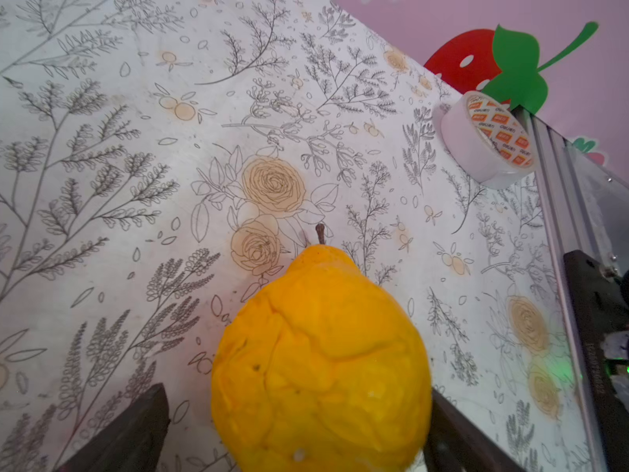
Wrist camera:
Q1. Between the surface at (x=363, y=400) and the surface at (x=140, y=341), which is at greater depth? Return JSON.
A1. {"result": "surface at (x=140, y=341)"}

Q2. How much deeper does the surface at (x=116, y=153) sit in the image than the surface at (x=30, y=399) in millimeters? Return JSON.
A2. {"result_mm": 47}

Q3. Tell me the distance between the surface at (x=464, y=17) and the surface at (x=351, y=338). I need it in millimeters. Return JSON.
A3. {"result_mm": 378}

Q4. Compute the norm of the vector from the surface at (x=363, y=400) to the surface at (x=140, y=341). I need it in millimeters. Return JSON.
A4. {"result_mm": 88}

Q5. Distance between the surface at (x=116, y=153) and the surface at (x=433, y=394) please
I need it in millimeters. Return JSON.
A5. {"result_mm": 166}

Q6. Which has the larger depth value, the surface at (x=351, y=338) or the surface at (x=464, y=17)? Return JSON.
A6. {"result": "surface at (x=464, y=17)"}

